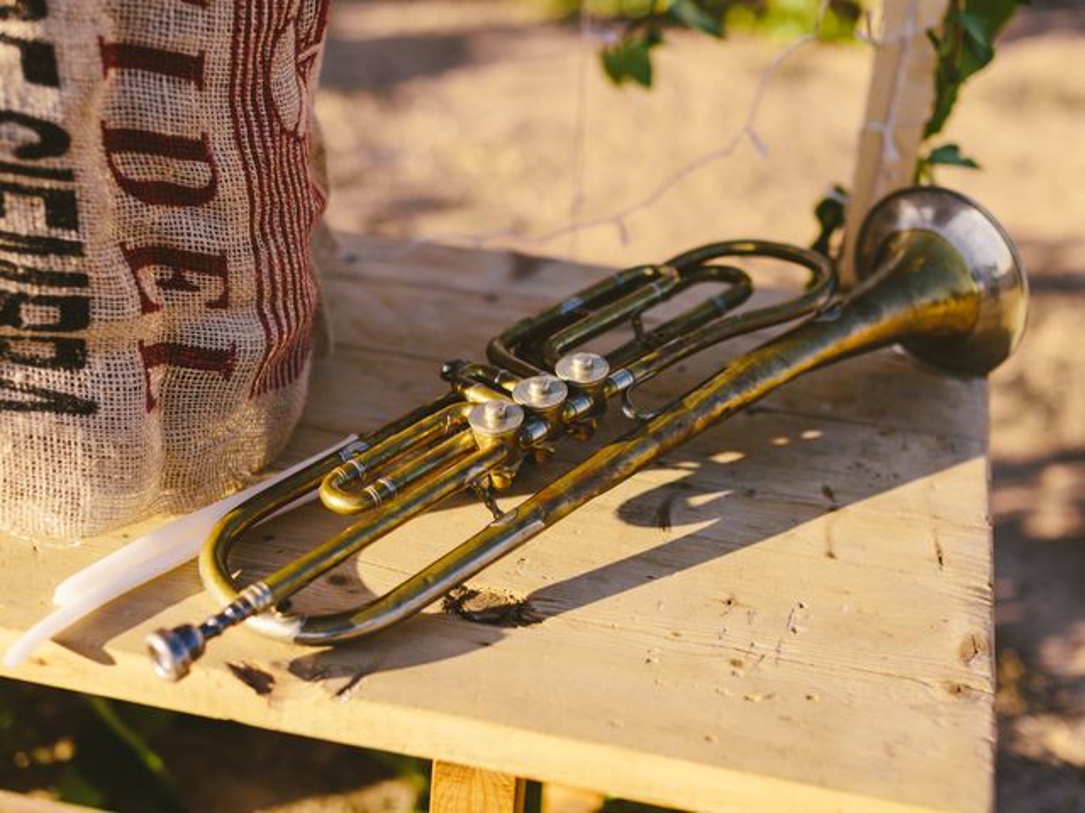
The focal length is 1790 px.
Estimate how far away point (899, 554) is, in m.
0.95
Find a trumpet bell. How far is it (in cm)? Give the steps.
Pixel: (967, 251)
Edge pixels: (901, 190), (1007, 356)
Size in the image = √((1007 − 901)² + (356 − 190)²) = 197 px
Physical size ≈ 11.5 cm
Distance = focal length × physical size ÷ size in the image = 1790 × 11.5 ÷ 197 = 104.5 cm
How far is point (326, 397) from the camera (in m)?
1.05
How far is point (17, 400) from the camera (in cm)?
87.1
